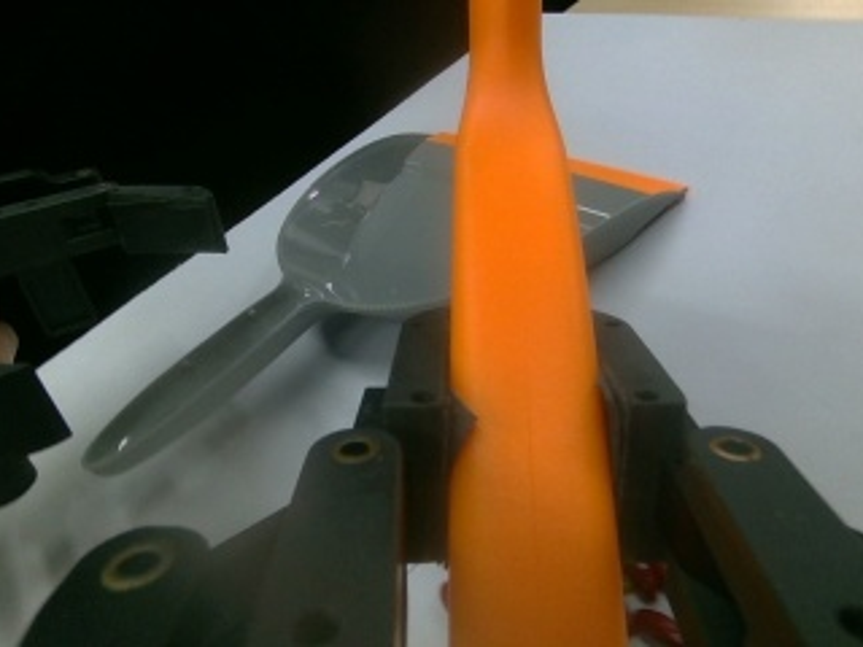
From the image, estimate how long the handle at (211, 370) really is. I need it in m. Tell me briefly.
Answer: Estimated 0.103 m.
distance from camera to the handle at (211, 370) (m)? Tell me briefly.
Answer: I'd say 0.231 m.
